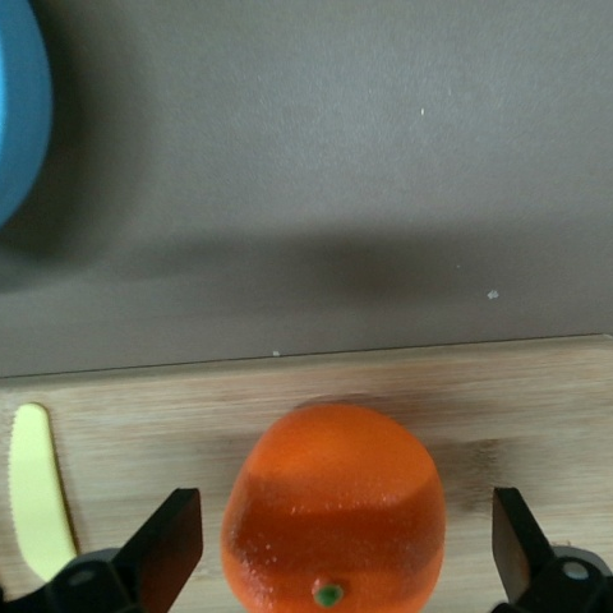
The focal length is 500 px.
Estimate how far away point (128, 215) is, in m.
0.183
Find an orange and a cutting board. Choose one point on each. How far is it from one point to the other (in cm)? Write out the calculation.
Orange: at (333, 524), depth ≈ 14.1 cm
Cutting board: at (521, 414), depth ≈ 19.0 cm
Gap in the image plane ≈ 7.1 cm
Depth gap = 19.0 − 14.1 = 4.9 cm
Total distance = √(gap in the image plane² + depth gap²) = √(7.1² + 4.9²) = 8.6 cm
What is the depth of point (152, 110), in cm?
17.4
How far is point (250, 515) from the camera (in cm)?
14.4
